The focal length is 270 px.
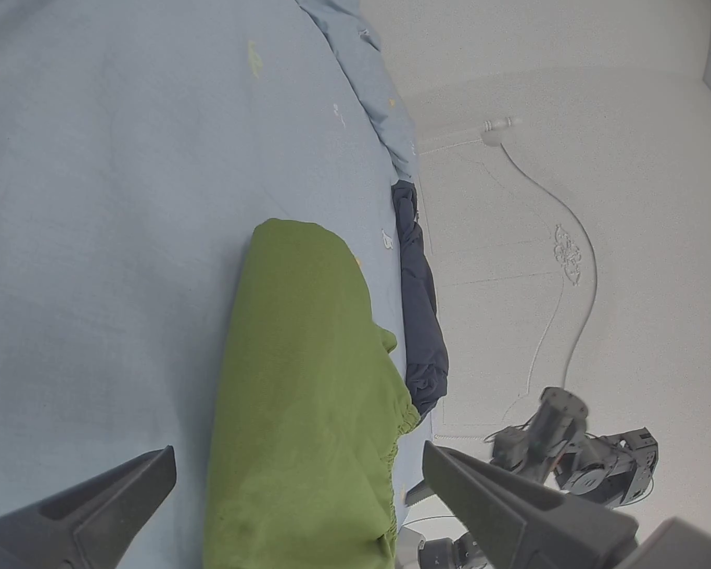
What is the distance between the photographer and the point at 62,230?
0.06 meters

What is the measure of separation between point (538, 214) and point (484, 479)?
46.33 inches

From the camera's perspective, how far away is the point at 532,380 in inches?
31.18

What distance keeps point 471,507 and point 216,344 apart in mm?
123

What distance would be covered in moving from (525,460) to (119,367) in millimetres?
372

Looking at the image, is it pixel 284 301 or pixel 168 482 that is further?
pixel 284 301

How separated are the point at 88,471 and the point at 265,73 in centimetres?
29.7

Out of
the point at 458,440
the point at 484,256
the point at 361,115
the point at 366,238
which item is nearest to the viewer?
the point at 366,238

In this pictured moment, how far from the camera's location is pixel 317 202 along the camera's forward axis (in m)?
0.25

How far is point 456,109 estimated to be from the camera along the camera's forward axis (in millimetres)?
1387

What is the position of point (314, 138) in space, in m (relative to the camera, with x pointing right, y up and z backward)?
(-0.039, 0.160, -0.276)

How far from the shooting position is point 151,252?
0.09m

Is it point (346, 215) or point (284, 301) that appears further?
point (346, 215)

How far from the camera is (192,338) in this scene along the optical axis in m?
0.10

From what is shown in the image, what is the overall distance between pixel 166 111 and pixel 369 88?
0.60 m

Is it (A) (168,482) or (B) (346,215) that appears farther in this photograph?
(B) (346,215)

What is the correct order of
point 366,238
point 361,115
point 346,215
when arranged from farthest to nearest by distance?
point 361,115, point 366,238, point 346,215

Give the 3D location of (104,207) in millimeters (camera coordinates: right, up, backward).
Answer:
(-91, 33, -73)

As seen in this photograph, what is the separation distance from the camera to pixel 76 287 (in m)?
0.06

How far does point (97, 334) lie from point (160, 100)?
119 millimetres

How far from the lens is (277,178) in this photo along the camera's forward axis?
193mm

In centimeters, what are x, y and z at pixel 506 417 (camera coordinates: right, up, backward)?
(51.1, -41.1, -77.8)

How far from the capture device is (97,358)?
0.06 meters
